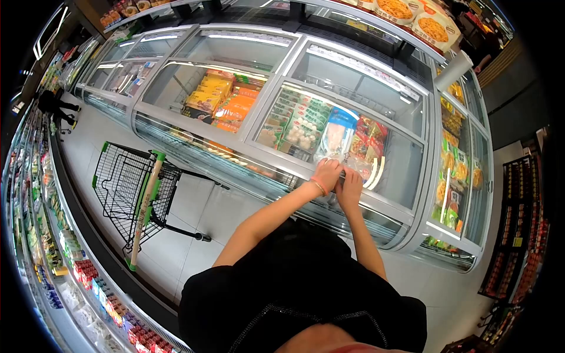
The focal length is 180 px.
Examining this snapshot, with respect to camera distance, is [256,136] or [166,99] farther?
[166,99]

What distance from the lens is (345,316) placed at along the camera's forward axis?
6.48 inches

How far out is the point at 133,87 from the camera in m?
1.019

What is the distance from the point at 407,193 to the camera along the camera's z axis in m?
0.596

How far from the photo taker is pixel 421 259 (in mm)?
707

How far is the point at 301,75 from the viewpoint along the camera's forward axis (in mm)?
1006

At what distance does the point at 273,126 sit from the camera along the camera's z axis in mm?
1025

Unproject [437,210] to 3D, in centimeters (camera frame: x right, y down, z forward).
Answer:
(96.1, 20.6, 77.4)

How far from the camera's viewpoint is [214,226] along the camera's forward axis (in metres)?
1.440

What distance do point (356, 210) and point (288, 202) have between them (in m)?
0.205

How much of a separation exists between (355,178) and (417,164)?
1.238ft

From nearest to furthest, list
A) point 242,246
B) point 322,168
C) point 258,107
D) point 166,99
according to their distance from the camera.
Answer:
1. point 242,246
2. point 322,168
3. point 258,107
4. point 166,99

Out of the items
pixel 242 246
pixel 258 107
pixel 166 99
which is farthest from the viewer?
pixel 166 99

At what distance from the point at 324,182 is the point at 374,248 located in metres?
0.233

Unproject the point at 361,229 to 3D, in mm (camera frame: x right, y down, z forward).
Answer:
(227, 148, 450)

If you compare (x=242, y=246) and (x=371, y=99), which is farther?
(x=371, y=99)

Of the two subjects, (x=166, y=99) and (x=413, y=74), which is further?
(x=166, y=99)

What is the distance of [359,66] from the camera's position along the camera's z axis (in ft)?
2.340

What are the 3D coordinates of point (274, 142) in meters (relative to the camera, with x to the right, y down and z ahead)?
(-0.027, -0.189, 0.997)

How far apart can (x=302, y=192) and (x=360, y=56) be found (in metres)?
0.752

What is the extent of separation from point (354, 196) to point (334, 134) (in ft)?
1.687

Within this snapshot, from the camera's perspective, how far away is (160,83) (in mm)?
768

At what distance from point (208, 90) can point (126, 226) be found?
3.294 ft
